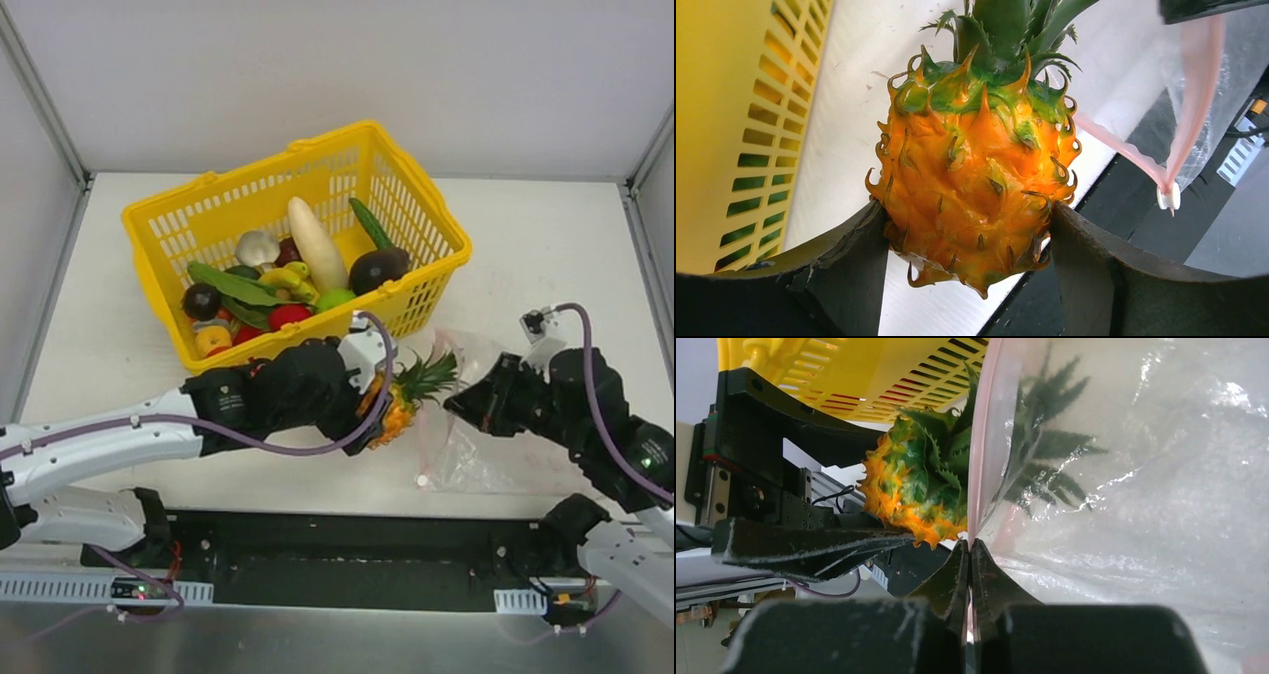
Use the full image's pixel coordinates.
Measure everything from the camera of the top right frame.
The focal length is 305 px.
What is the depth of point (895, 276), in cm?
29.1
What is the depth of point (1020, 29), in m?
0.11
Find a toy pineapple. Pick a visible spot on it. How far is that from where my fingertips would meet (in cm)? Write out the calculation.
Where the fingertips would meet: at (974, 208), depth: about 14.9 cm
Toy pineapple: at (976, 168), depth: about 10.7 cm
Ahead = object depth - fingertip depth = 10.7 - 14.9 = -4.2 cm
Right of the fingertips: about 0.1 cm
Down from the fingertips: about -1.9 cm
Distance = sqrt(ahead^2 + right^2 + down^2) = sqrt((-4.2)^2 + 0.1^2 + (-1.9)^2) = 4.6 cm
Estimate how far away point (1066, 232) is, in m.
0.12
